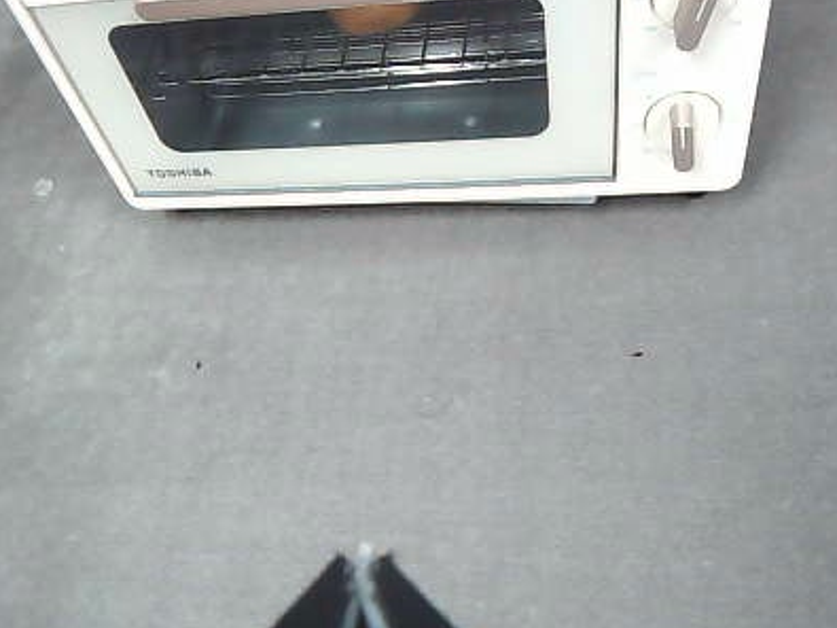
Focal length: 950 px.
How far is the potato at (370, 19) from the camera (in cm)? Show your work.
True size: about 3.8 cm
Edges: (336, 23), (412, 15)
Size in pixels = sqrt((412 - 336)^2 + (23 - 15)^2) = 76 px
Distance = focal length * true size / size in pixels = 950 * 3.8 / 76 = 47.5 cm
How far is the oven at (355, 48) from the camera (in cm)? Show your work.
True size: about 36.2 cm
Edges: (34, 48), (763, 48)
Size in pixels = 763 - 34 = 729 px
Distance = focal length * true size / size in pixels = 950 * 36.2 / 729 = 47.2 cm
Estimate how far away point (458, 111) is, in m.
0.504
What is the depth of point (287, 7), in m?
0.431
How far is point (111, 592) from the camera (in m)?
0.494
